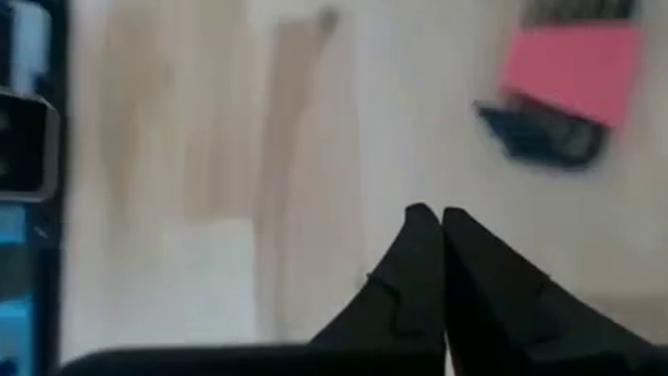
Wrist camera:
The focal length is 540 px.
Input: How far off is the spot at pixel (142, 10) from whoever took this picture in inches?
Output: Approximately 9.2 inches.
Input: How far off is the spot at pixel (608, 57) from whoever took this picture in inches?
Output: Approximately 5.8 inches.
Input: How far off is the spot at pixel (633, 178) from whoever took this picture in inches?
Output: Approximately 5.7 inches.
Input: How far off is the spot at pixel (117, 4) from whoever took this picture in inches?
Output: Approximately 9.5 inches.
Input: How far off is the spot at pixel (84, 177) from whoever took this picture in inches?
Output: Approximately 9.5 inches.
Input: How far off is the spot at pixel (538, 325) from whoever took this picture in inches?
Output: Approximately 2.5 inches.
